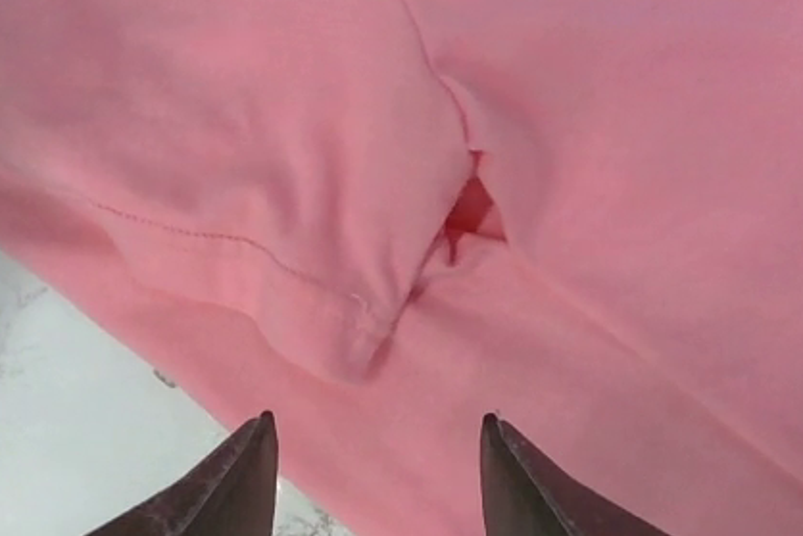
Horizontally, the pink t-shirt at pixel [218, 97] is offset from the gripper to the left.
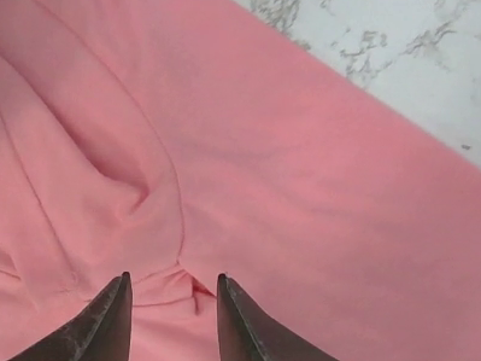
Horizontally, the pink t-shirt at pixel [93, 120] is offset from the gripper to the left.
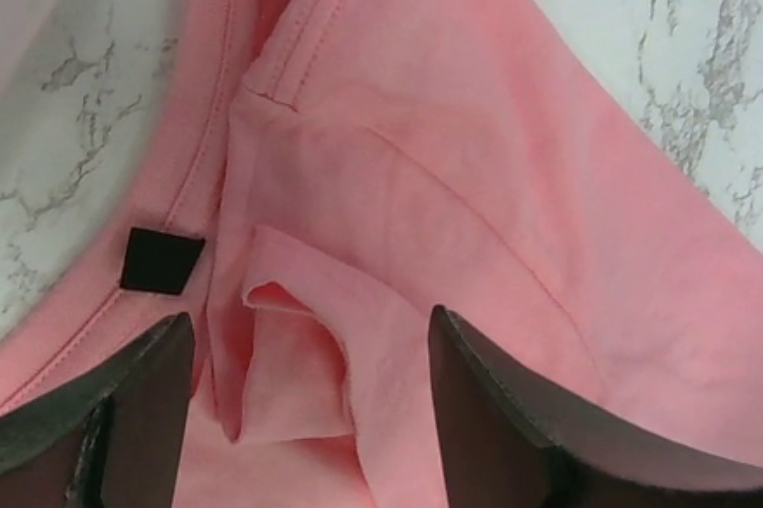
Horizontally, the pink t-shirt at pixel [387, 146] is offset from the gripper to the right.
